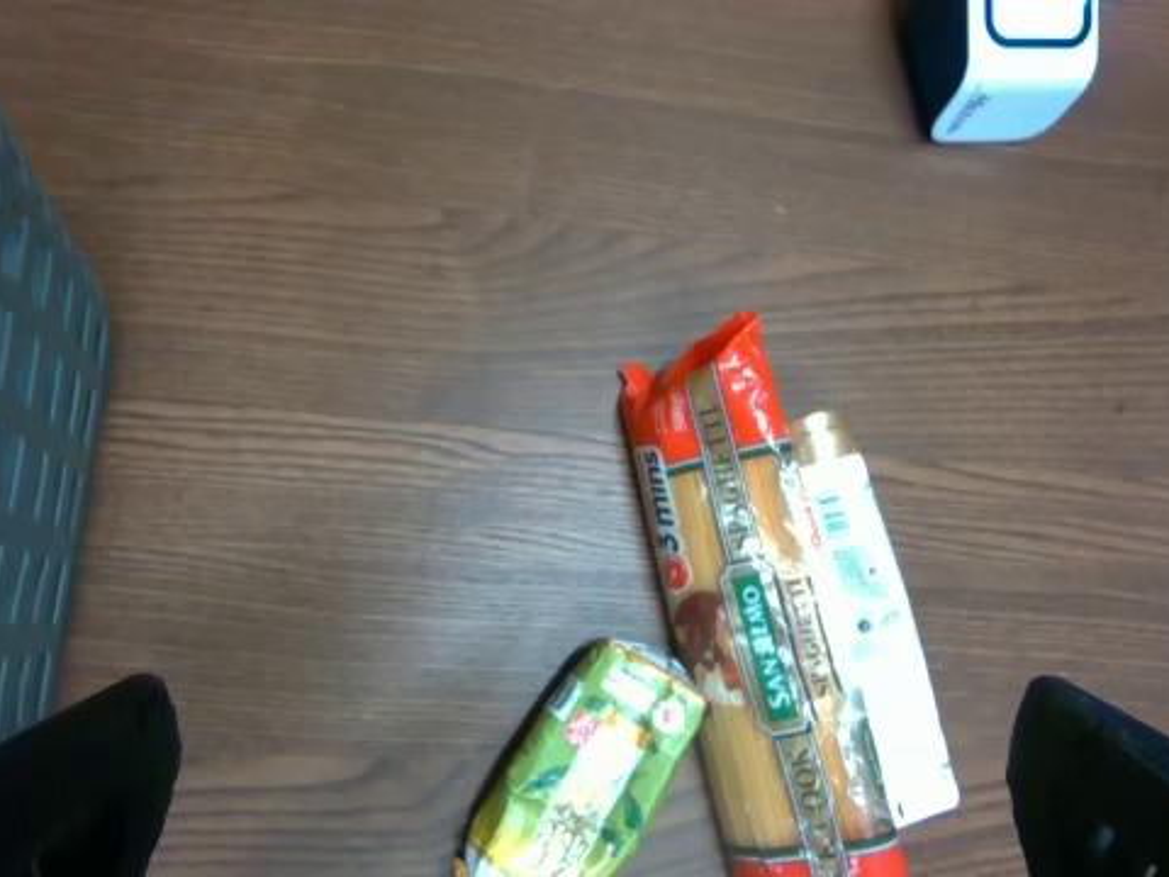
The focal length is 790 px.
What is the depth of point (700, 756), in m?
0.393
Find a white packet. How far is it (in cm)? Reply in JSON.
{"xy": [870, 634], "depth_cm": 39.0}
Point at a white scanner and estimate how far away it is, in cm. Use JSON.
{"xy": [1004, 62], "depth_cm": 45.6}
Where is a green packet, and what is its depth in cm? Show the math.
Location: (602, 744)
Edge pixels: (511, 741), (653, 816)
Size in the image = sqrt((653 - 511)^2 + (816 - 741)^2) = 161 px
True size: about 7.2 cm
Depth = focal length * true size / size in the image = 790 * 7.2 / 161 = 35.3 cm
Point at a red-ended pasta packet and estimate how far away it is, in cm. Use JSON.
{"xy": [748, 610], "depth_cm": 36.9}
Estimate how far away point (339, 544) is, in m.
0.390
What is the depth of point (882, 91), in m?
0.512
